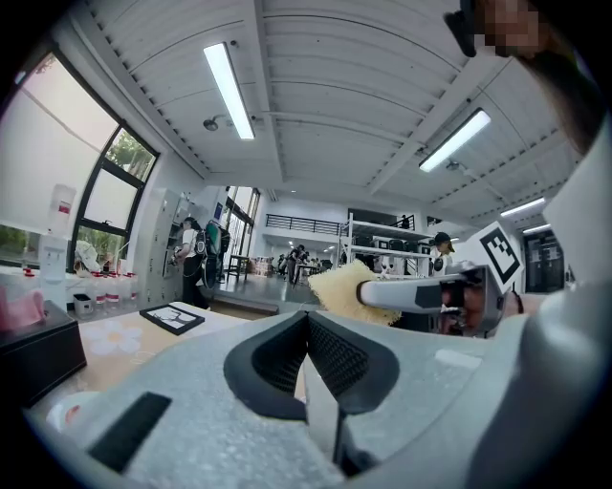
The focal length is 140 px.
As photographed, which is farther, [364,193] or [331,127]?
[364,193]

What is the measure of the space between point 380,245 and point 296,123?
2498mm

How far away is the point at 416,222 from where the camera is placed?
3279 mm

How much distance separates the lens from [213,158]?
2.575 m

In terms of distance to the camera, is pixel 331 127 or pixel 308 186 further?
pixel 308 186

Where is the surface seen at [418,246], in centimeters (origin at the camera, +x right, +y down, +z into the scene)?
(238.2, 12.4, 261.8)

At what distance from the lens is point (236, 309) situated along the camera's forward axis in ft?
7.592

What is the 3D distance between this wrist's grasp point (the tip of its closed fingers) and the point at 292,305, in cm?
294.7

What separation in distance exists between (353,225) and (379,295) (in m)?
2.617

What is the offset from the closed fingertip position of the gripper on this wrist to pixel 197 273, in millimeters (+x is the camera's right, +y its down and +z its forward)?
(-1597, 424, 1684)

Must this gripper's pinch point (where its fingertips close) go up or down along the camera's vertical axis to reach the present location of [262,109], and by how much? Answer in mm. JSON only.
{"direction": "up", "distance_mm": 1664}

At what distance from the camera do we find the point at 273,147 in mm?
2021

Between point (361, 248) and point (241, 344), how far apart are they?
8.484 ft

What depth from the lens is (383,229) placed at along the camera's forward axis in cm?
256.5

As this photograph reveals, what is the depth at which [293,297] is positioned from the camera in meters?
3.271

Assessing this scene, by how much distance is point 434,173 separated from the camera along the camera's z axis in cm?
212.2

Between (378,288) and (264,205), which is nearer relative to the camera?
(378,288)

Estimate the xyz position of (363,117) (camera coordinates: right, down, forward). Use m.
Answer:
(0.774, -1.660, 1.511)

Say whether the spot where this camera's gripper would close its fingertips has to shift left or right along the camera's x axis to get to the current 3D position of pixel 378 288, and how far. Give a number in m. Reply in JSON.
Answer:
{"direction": "right", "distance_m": 0.061}

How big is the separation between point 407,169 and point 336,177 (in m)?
1.487

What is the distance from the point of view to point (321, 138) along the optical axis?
199.0cm

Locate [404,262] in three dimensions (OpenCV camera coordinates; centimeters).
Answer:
(374.1, 80.2, 482.4)

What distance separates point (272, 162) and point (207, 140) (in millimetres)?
1333

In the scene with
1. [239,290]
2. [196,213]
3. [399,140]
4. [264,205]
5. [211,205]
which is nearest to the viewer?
[399,140]

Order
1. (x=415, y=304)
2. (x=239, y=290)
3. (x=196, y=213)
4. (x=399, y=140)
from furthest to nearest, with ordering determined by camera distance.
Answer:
1. (x=239, y=290)
2. (x=196, y=213)
3. (x=399, y=140)
4. (x=415, y=304)

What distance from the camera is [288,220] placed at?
5410 mm

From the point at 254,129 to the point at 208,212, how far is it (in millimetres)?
2643
